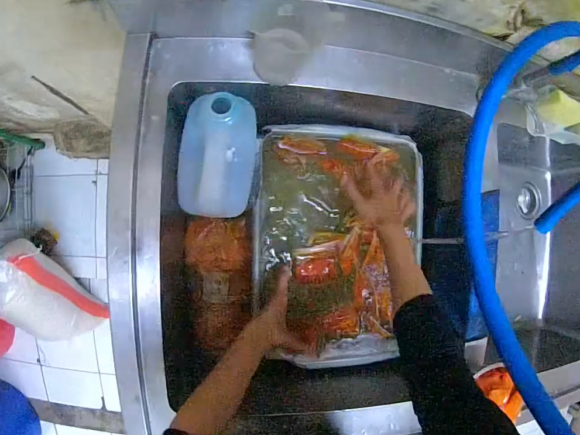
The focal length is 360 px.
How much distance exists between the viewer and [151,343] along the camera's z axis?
470 mm

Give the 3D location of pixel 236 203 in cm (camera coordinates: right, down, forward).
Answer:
(-8.4, -2.2, 55.9)

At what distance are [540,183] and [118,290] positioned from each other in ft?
3.691

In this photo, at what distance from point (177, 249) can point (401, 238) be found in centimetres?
45.3

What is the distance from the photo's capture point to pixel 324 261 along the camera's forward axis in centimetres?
67.1

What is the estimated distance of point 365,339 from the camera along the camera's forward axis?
2.211 ft

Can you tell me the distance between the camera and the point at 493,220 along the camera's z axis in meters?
0.547

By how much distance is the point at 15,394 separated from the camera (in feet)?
3.571

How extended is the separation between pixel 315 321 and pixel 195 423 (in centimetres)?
33.4

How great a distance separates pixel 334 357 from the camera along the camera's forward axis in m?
0.663

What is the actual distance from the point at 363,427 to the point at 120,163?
557mm

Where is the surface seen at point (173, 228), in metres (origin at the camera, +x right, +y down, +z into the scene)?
(-0.245, 0.022, 0.731)

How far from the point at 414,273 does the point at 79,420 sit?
5.106ft

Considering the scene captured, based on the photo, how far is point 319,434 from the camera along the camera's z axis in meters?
0.511

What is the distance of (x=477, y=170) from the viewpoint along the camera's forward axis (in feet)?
0.879

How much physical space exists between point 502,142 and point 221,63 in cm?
82.0

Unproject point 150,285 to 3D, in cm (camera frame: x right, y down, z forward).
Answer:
(-19.7, 9.3, 47.3)

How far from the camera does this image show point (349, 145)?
68.4 cm
